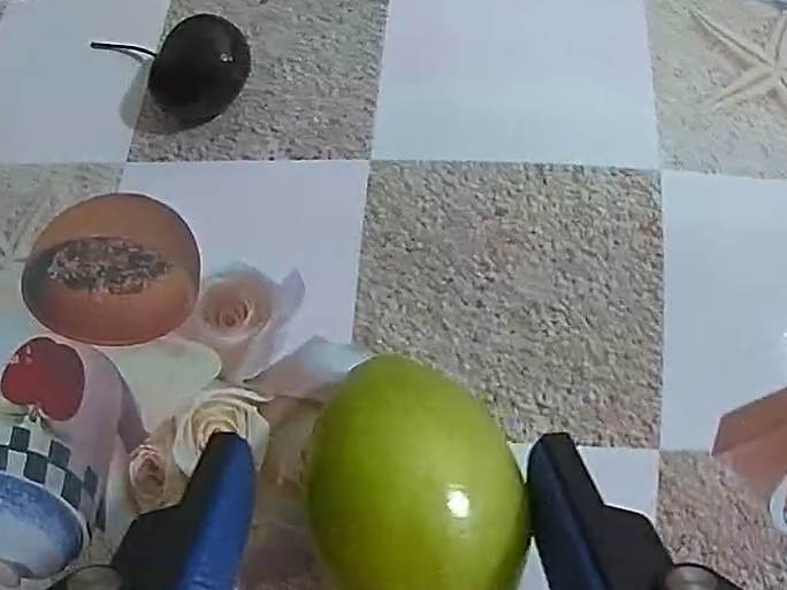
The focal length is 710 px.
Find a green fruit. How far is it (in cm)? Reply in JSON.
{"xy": [415, 483], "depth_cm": 10.5}
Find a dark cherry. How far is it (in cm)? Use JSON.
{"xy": [204, 58], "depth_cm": 15.6}
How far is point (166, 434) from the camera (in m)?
0.148
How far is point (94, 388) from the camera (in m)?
0.154
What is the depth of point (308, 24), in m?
0.175
